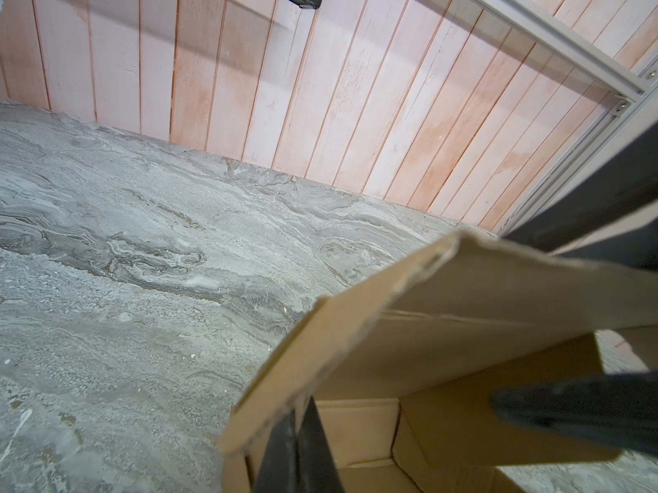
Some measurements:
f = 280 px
So which is further, pixel column 143, row 268 or pixel column 77, row 336?
That's pixel column 143, row 268.

So which is further, pixel column 156, row 157 or pixel column 70, row 367?
That's pixel column 156, row 157.

So which is further, pixel column 202, row 351 or pixel column 390, row 67?
That's pixel column 390, row 67.

Report the depth value at pixel column 8, row 301.
About 195 millimetres.

